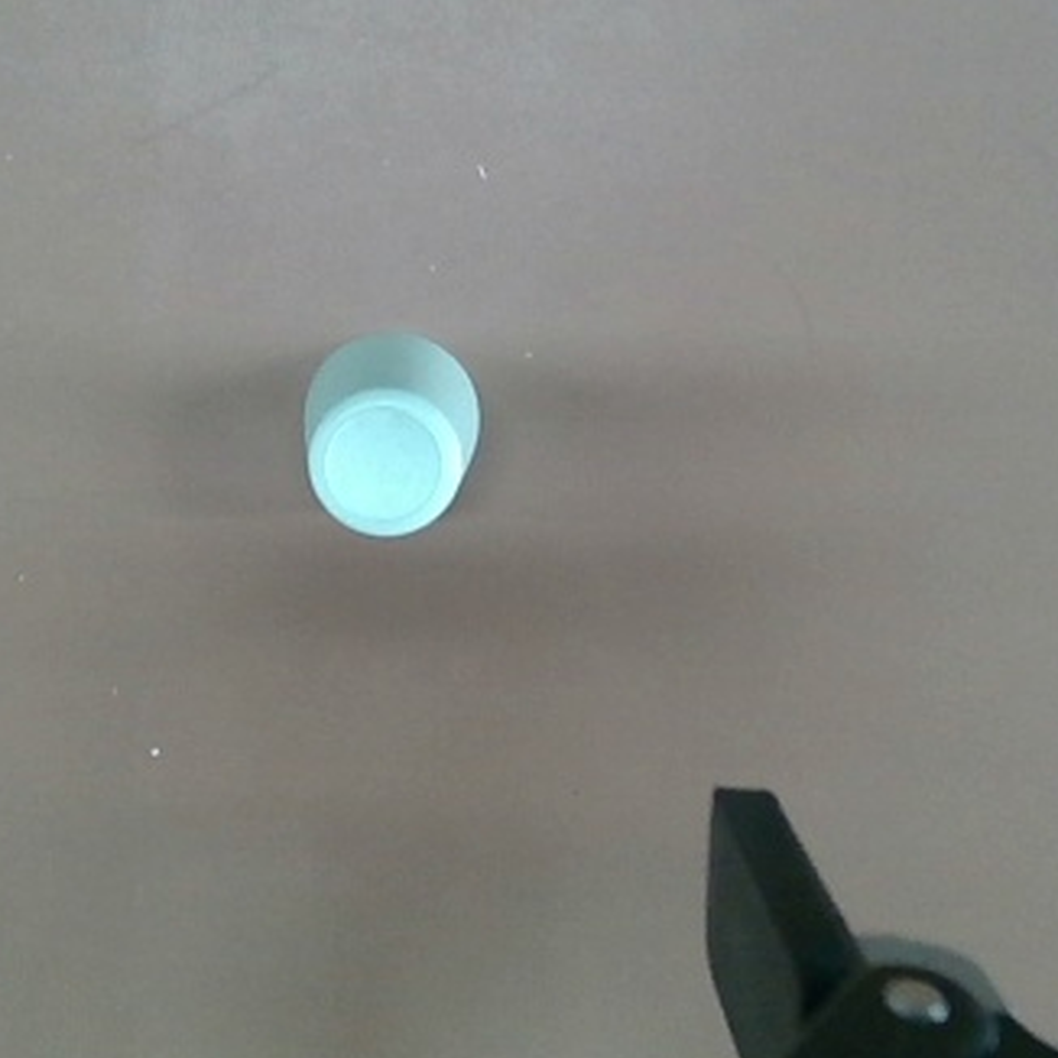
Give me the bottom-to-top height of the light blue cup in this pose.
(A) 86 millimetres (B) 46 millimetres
A

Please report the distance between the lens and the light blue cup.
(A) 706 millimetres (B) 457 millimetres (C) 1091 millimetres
B

